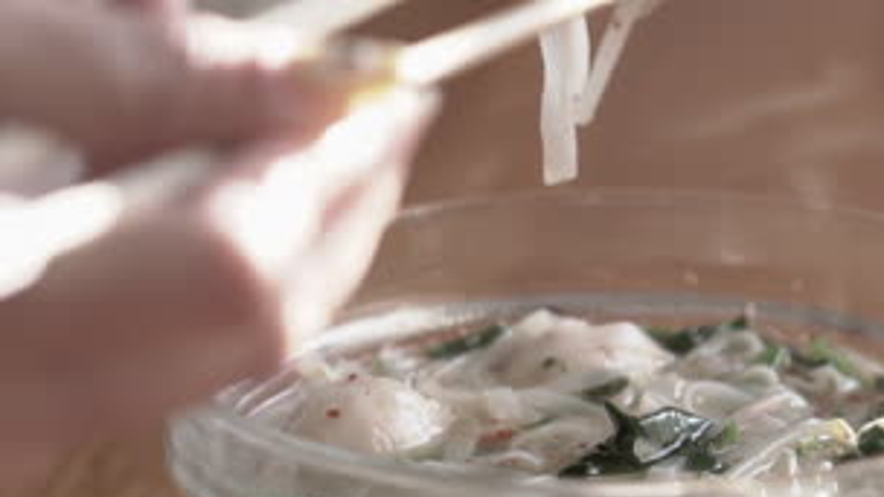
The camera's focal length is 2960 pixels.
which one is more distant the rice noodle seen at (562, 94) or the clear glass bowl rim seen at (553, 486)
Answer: rice noodle
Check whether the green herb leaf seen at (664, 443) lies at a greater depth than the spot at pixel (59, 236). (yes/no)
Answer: yes
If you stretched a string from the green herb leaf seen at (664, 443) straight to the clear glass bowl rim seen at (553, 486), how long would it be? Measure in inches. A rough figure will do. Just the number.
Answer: 3
